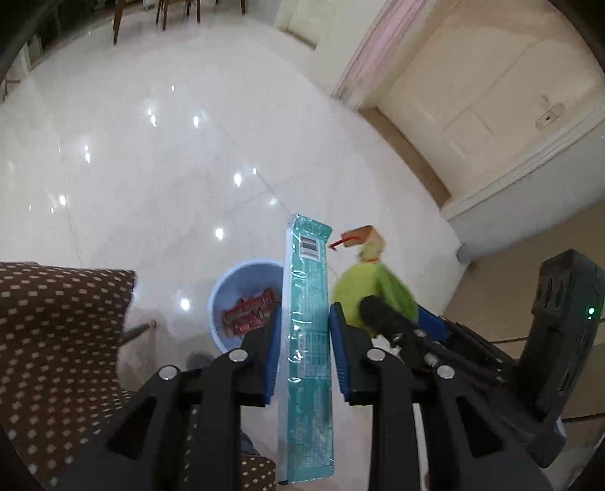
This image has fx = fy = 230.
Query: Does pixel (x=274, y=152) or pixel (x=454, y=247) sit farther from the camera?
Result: pixel (x=454, y=247)
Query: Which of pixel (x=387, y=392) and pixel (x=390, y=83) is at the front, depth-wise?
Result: pixel (x=387, y=392)
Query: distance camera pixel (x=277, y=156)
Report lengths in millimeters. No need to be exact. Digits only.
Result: 908
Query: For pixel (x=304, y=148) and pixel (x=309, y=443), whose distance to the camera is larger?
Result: pixel (x=304, y=148)
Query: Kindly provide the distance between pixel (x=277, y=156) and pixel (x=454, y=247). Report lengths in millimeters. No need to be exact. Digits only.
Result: 1046
